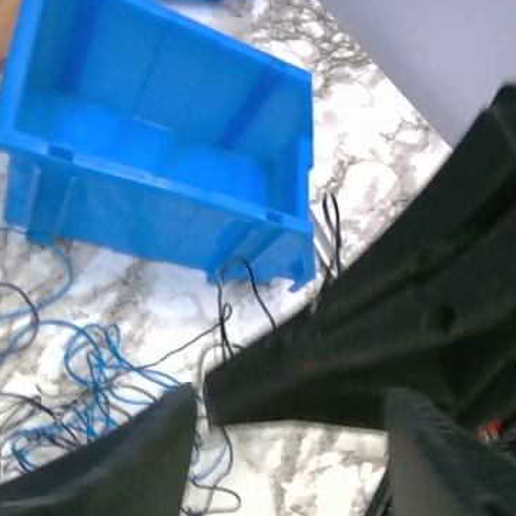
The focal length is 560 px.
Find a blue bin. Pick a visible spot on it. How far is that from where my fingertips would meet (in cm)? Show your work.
Where the fingertips would meet: at (294, 402), depth ≈ 14.9 cm
Blue bin: at (154, 136), depth ≈ 47.8 cm
Forward = object depth - fingertip depth = 47.8 - 14.9 = 32.9 cm
Right of the fingertips ≈ -13.5 cm
Down from the fingertips ≈ -18.7 cm
Straight-line distance = √(forward² + right² + down²) = √(32.9² + (-13.5)² + (-18.7)²) = 40.2 cm
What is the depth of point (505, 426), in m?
0.183
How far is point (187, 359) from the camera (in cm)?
43.2
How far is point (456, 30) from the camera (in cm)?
63.8
